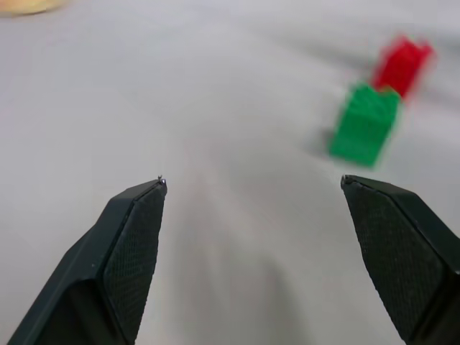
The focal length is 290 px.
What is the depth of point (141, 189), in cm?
8.6
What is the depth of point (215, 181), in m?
0.17
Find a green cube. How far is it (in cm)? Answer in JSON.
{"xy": [364, 126], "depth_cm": 16.8}
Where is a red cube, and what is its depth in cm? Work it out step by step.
Pixel: (401, 64)
Endpoints: (382, 54), (420, 77)
Size in pixels = sqrt((420 - 382)^2 + (77 - 54)^2) = 44 px
True size: about 3.3 cm
Distance from the camera = focal length * true size / size in pixels = 290 * 3.3 / 44 = 21.8 cm
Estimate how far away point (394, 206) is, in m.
0.07
